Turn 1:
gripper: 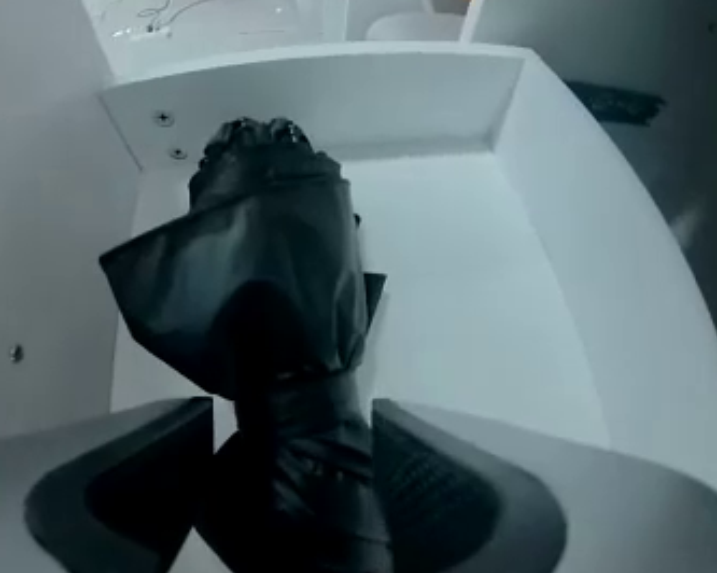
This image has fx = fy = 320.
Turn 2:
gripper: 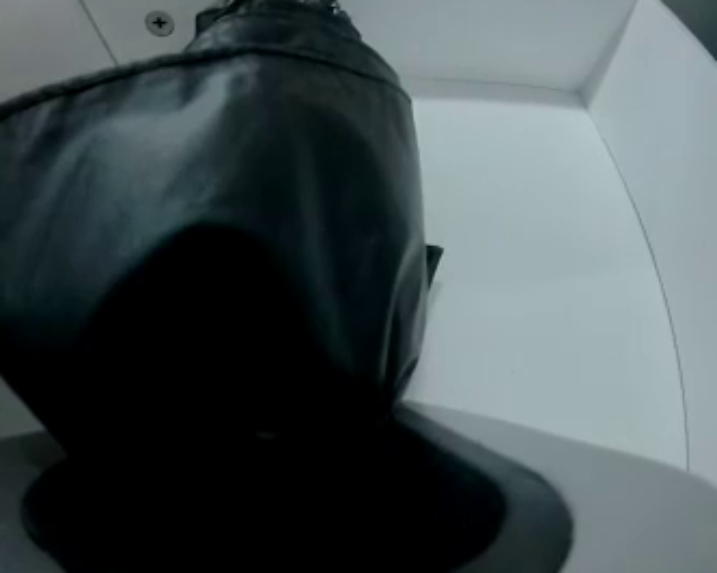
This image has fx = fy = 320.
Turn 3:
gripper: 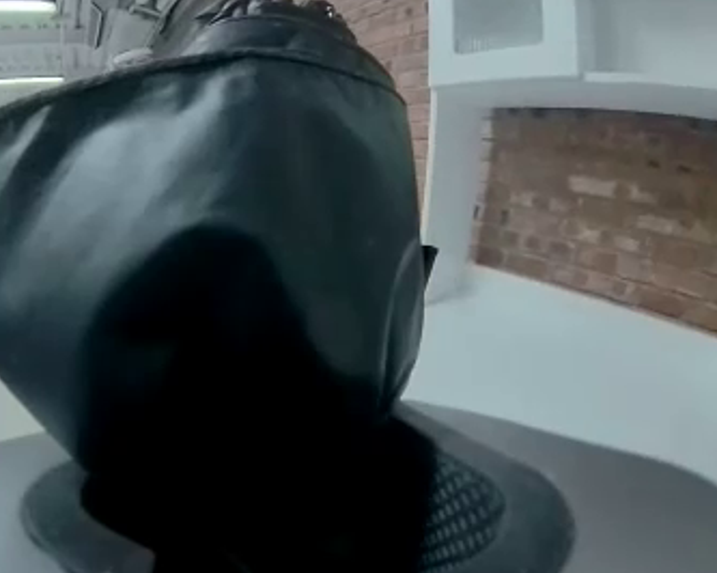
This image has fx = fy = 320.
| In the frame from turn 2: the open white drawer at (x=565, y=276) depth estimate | 6.0 inches |
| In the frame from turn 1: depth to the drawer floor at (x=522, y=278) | 8.7 inches |
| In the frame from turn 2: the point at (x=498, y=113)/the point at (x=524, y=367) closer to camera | the point at (x=524, y=367) |
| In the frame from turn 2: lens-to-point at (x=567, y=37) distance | 5.9 inches |
